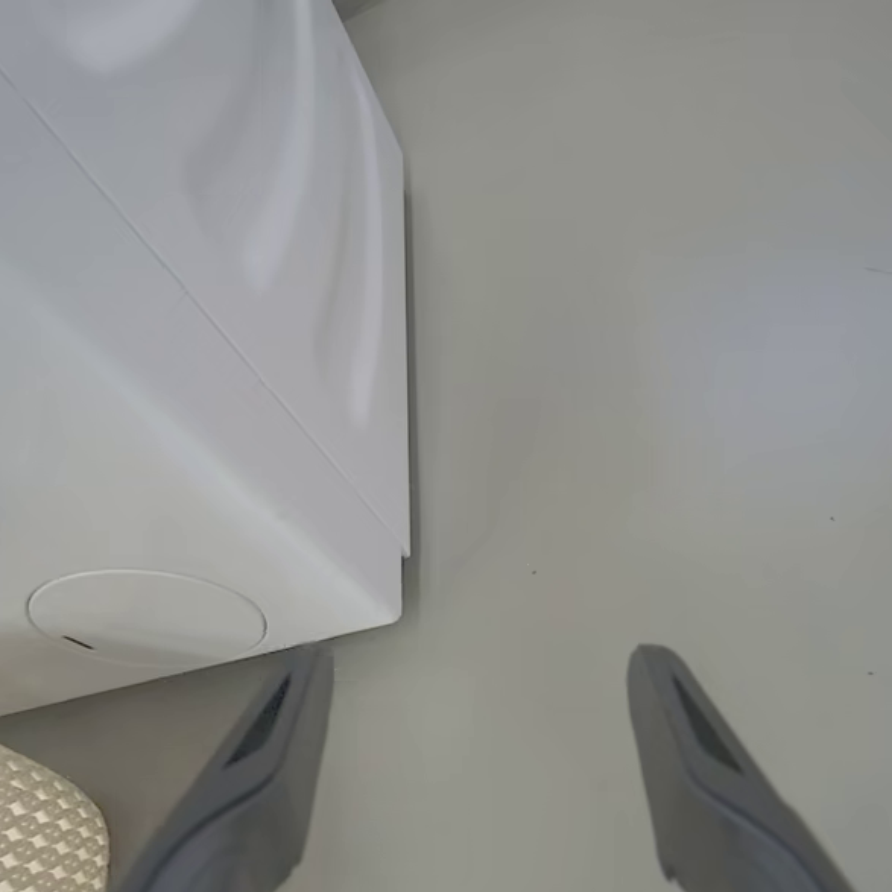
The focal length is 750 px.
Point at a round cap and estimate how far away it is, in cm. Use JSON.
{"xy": [148, 617], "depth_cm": 35.3}
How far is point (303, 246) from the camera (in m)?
0.354
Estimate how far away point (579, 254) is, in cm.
47.4
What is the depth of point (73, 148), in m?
0.214
